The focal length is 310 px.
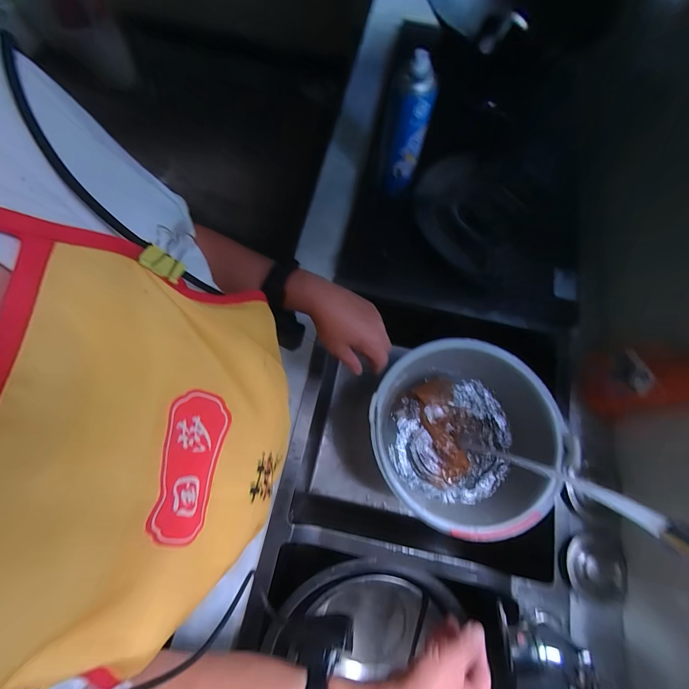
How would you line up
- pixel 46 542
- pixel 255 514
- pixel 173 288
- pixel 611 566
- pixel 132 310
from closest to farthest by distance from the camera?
1. pixel 46 542
2. pixel 132 310
3. pixel 173 288
4. pixel 255 514
5. pixel 611 566

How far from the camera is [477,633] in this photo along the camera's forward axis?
13.13 inches

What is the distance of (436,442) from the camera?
559mm

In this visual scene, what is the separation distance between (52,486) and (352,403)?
0.569 metres

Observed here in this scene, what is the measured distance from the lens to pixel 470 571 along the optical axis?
0.442 metres

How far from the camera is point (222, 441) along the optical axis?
21.2 cm

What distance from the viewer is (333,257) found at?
588 mm

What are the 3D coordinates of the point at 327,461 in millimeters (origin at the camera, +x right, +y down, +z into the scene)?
(-36, 248, 653)

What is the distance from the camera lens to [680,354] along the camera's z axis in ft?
1.275

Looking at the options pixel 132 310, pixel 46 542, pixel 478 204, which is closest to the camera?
pixel 46 542

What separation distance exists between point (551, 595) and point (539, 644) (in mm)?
84

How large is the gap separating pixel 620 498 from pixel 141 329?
0.397 m

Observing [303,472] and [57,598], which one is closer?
[57,598]

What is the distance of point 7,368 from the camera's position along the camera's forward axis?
0.392 feet

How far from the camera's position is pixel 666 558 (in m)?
0.400

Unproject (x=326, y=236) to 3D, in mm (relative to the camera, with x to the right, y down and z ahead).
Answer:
(-34, -206, 587)

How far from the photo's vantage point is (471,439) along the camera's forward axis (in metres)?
0.565

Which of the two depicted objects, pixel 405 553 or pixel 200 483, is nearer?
pixel 200 483

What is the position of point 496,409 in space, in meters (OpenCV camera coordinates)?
(0.291, 0.123, 0.590)

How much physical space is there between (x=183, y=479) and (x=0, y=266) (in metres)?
0.134

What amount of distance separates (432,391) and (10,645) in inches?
21.87

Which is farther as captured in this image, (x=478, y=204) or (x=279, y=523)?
(x=478, y=204)

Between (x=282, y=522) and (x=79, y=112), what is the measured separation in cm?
47.4
